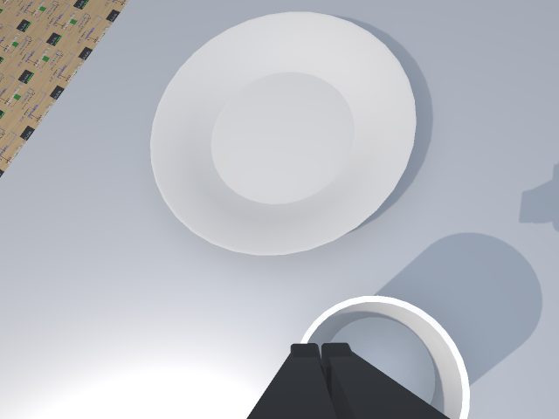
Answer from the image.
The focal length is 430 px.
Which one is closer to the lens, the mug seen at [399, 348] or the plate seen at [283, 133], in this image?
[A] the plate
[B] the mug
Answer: B
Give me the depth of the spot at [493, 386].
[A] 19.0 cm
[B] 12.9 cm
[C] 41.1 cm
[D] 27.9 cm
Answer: D
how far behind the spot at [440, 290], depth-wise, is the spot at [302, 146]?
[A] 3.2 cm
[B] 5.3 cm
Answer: B
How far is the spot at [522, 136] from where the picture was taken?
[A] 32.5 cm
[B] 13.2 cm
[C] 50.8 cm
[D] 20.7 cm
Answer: A
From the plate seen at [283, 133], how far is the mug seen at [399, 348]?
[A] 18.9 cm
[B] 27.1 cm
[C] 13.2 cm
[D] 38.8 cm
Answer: A
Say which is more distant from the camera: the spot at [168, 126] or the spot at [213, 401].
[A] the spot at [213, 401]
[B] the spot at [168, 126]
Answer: B
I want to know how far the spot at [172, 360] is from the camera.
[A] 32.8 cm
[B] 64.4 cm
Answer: A
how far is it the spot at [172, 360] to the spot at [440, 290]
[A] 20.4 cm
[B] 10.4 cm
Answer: A
